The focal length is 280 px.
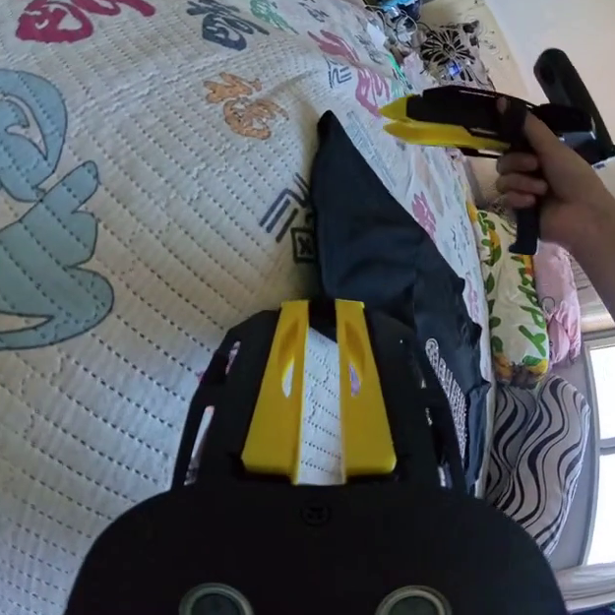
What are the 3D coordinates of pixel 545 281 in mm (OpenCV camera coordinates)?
(1264, -125, 1127)

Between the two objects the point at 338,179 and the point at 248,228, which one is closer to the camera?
the point at 248,228

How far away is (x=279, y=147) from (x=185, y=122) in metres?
0.084

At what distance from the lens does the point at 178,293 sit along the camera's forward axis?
14.0cm

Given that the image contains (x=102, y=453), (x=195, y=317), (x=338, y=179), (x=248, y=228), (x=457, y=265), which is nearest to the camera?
(x=102, y=453)

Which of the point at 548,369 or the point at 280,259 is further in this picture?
the point at 548,369

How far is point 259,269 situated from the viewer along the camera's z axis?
7.10 inches

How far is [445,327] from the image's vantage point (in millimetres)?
463

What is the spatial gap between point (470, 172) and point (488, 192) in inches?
9.50

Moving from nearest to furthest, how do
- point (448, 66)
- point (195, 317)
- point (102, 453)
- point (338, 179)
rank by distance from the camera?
point (102, 453), point (195, 317), point (338, 179), point (448, 66)

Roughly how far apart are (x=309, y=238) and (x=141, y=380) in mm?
158

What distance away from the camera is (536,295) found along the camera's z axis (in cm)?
112.9

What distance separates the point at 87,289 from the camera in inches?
4.16

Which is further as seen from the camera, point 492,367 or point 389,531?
point 492,367

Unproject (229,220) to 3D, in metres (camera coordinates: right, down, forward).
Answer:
(-0.050, -0.055, 0.168)

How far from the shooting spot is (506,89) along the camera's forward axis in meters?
1.124

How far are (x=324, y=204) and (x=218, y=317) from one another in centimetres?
13.4

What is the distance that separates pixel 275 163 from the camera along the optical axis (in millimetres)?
202

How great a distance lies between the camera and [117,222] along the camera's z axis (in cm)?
11.8

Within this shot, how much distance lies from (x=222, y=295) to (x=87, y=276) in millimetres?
76

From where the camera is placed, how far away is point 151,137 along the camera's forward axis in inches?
5.21

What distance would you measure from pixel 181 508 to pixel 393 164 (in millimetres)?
511

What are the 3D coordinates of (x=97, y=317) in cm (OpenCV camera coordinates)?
(-9.8, 0.5, 10.9)
